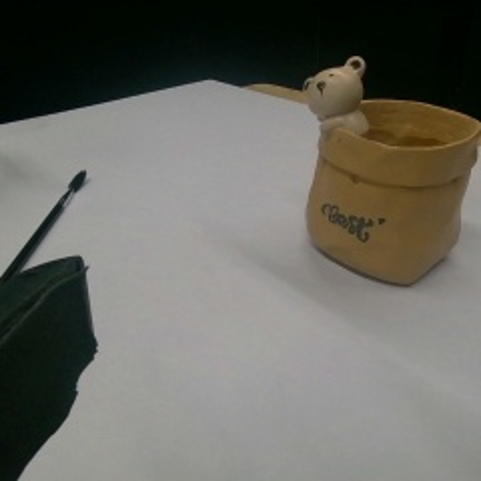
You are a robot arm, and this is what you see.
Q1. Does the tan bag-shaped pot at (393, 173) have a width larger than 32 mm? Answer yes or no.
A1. yes

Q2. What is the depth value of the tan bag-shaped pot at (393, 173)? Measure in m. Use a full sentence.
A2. From the lens, the tan bag-shaped pot at (393, 173) is about 0.197 m away.

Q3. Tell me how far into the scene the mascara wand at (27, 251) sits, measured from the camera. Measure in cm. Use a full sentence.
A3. The mascara wand at (27, 251) appears at a camera distance of 26.9 cm.

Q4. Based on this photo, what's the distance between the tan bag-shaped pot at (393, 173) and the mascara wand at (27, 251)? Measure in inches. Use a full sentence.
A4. The segment joining the tan bag-shaped pot at (393, 173) and the mascara wand at (27, 251) has a length of 8.7 in.

